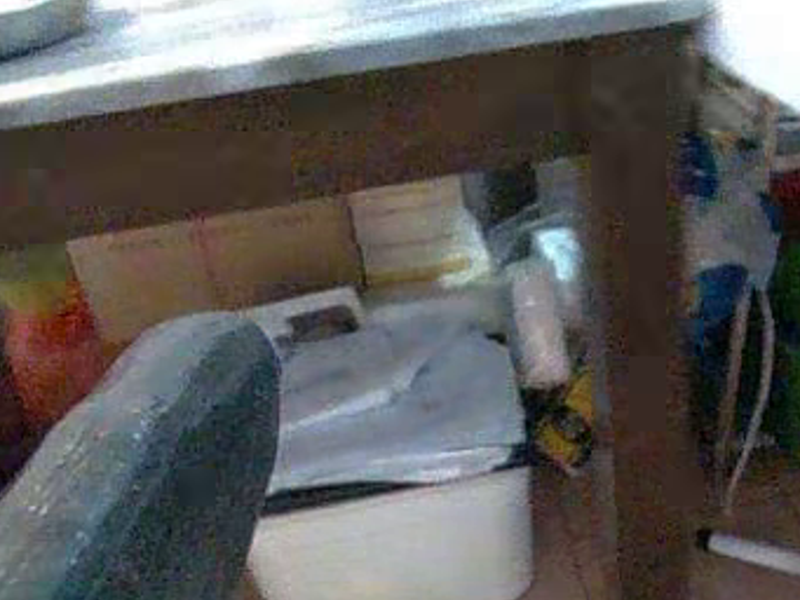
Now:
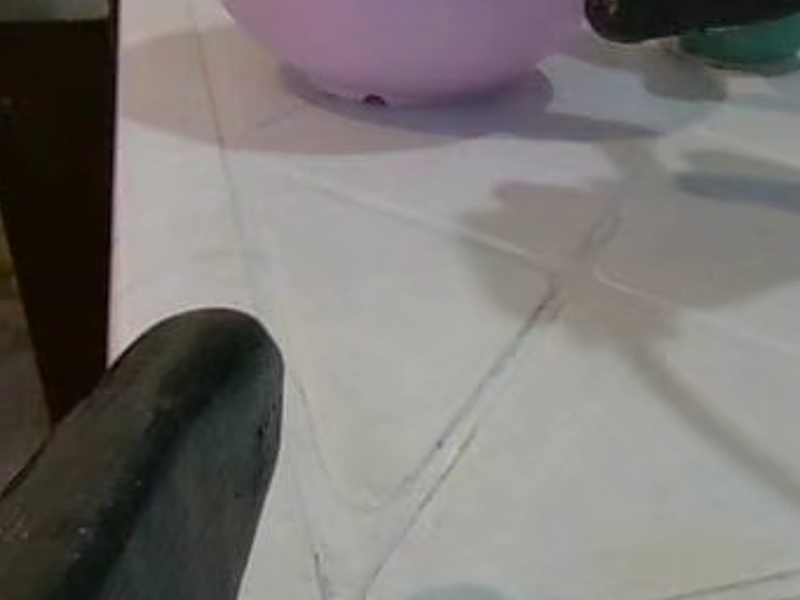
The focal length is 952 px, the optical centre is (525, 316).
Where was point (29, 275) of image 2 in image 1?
[610, 237]
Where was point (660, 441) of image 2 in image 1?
out of view
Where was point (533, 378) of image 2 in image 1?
out of view
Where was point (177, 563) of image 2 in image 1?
on the gripper
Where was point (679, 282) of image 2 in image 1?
out of view
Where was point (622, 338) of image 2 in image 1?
out of view
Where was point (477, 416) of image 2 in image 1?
out of view
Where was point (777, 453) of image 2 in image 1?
out of view
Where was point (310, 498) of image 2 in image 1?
out of view
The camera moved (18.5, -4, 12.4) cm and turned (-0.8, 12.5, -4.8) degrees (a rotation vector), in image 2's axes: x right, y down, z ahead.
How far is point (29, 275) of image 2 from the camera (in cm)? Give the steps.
Same point in image 1: (610, 237)
Lens distortion: small
With the camera's turn undone = (610, 237) rotated by (0.8, -12.5, 4.8) degrees = (409, 222)
Disparity in x = 409 − 29 = 380 px
Pixels from centre = 409 − 525 = -116 px
Depth = (focal length × move right − pixels from centre × move ahead) ÷ disparity = (952 × 18.5 − (-116) × 12.4) ÷ 380 = (17612 − (-1438.4)) ÷ 380 = 19050.4 ÷ 380 = 50.1 cm
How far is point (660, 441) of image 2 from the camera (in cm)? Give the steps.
Same point in image 1: out of view, so can't triangulate
Estimated depth ≈ 16.7 cm
